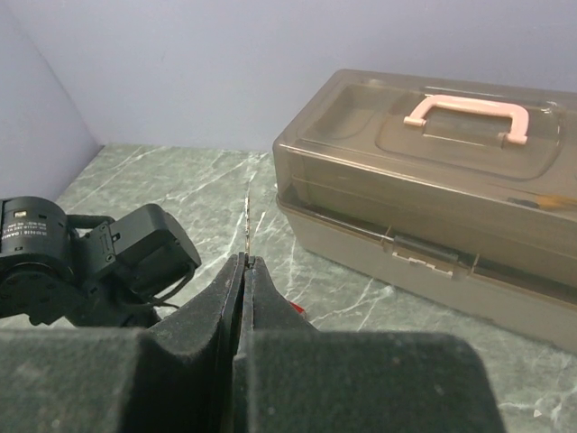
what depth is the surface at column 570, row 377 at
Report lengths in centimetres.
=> 44.8 cm
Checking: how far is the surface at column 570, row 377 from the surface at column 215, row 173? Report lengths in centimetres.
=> 63.7 cm
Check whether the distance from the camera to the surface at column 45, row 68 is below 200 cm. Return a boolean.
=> True
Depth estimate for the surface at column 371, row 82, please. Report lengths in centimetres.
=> 52.5 cm
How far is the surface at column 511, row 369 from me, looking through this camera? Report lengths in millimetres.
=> 463 mm
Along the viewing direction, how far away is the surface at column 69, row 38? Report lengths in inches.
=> 29.8 in
